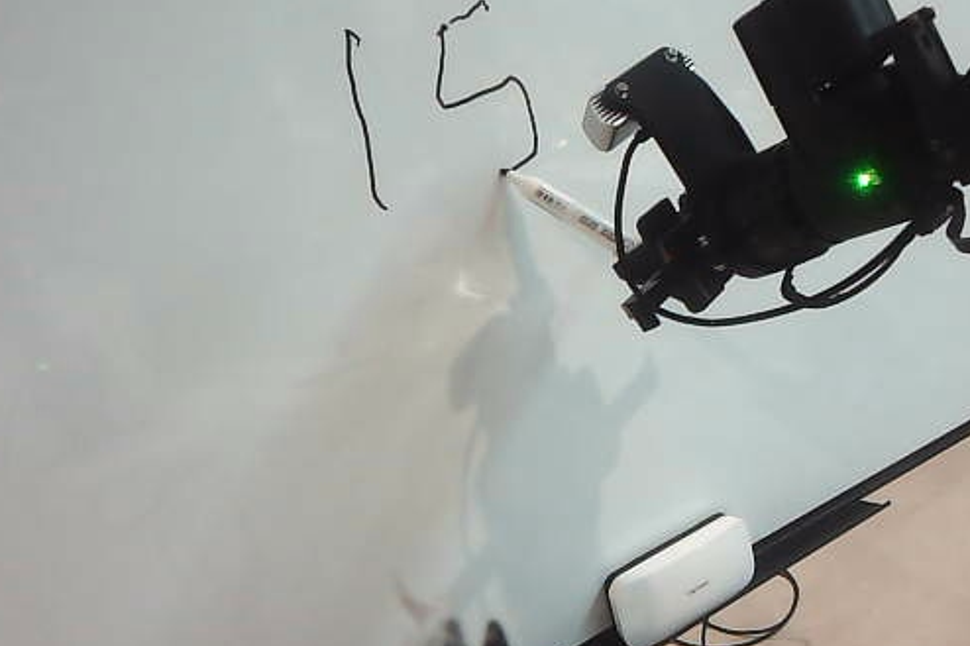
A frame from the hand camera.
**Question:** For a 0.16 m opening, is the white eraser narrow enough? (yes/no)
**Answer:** yes

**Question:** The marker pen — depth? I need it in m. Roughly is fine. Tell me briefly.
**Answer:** The depth is 0.60 m.

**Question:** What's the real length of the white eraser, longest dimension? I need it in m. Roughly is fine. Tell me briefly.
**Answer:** 0.13 m end to end.

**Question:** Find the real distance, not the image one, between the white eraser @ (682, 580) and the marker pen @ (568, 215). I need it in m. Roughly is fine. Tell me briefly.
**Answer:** It comes to 0.30 m.

